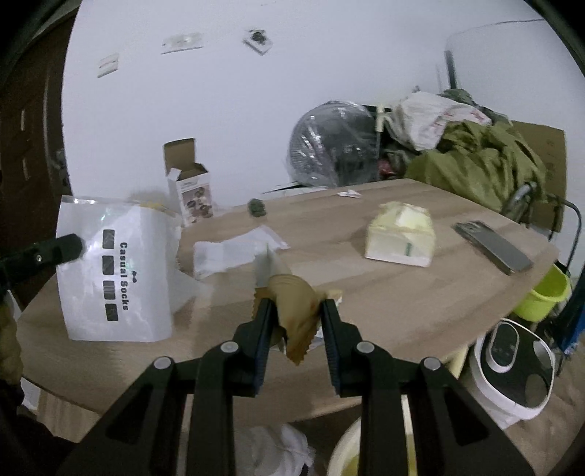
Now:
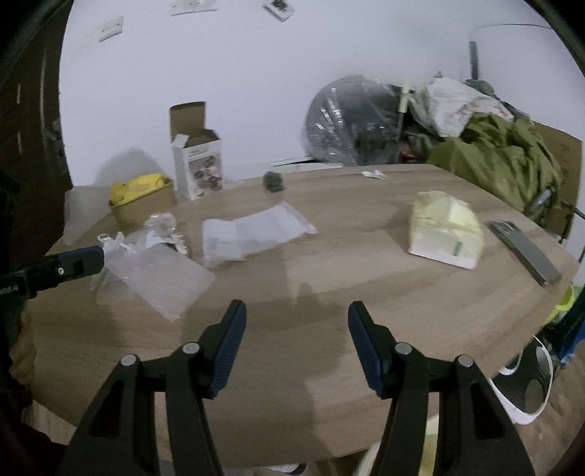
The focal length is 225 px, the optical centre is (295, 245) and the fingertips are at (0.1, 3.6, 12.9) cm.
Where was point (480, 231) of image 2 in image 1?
[431, 232]
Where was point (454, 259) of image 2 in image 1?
[407, 259]
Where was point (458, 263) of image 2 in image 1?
[411, 262]
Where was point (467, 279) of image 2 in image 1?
[421, 275]
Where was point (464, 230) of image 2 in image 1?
[413, 232]
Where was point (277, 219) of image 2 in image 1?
[256, 239]
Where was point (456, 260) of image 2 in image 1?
[409, 259]
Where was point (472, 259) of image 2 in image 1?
[425, 258]
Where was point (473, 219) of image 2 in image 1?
[426, 221]
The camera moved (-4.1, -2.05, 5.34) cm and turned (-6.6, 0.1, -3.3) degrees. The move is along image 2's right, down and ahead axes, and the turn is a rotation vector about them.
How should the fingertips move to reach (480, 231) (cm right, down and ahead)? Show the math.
In image 1: (431, 232)
Lens distortion: too large to triangulate
Estimated depth ≈ 20.1 cm
Right of the camera ≈ 22.3 cm
Down from the camera ≈ -1.6 cm
From the fingertips = (right, down, depth) - fingertips = (22.3, -1.6, 20.1) - (0.1, 3.6, 12.9) = (22.2, -5.2, 7.2) cm
Between the fingers? no
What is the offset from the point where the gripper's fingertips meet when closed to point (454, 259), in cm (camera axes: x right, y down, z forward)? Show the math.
In image 1: (407, 259)
Lens distortion: too large to triangulate
Estimated depth ≈ 22.1 cm
Right of the camera ≈ 19.2 cm
Down from the camera ≈ 1.8 cm
From the fingertips = (right, down, depth) - fingertips = (19.2, 1.8, 22.1) - (0.1, 3.6, 12.9) = (19.1, -1.8, 9.2) cm
Between the fingers? no
